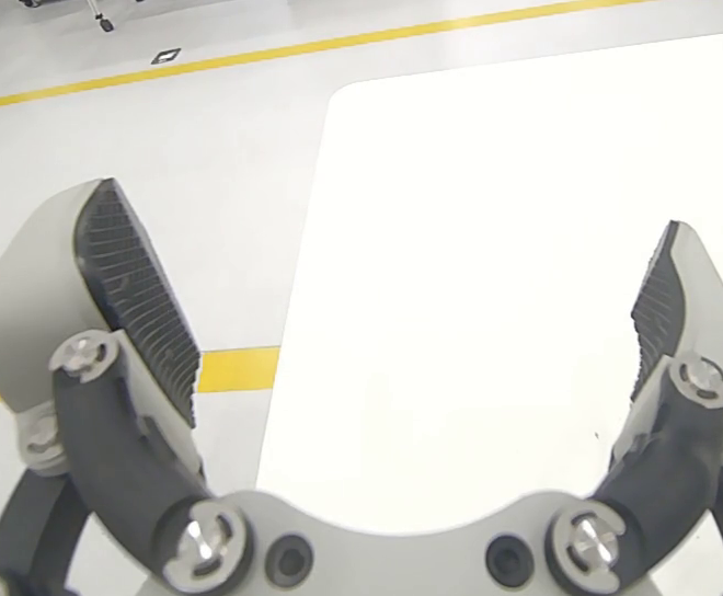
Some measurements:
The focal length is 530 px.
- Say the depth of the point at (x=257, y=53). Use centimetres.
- Approximately 214.8 cm.
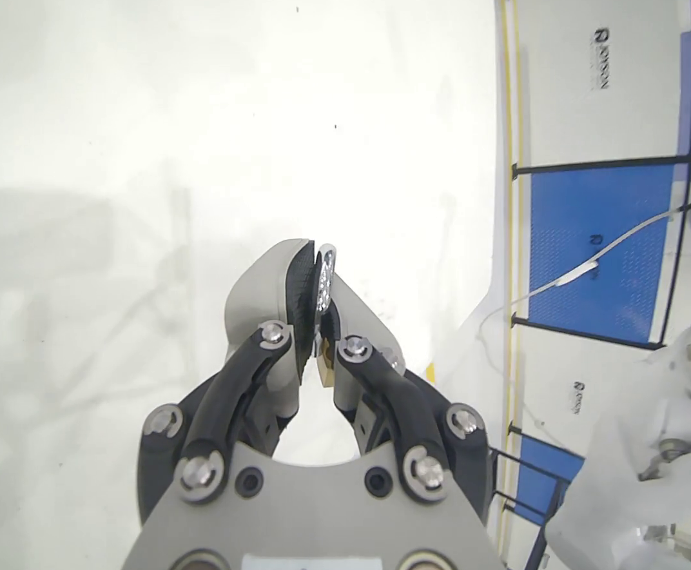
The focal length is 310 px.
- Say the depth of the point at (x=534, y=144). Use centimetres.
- Approximately 258.9 cm.
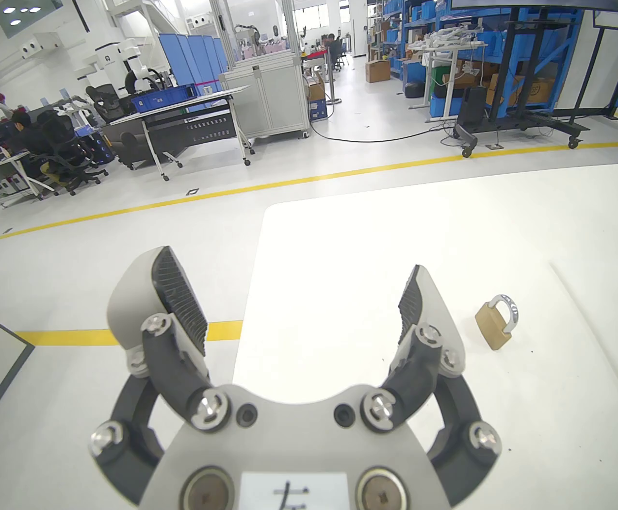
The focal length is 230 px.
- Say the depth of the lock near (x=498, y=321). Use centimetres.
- Approximately 25.2 cm.
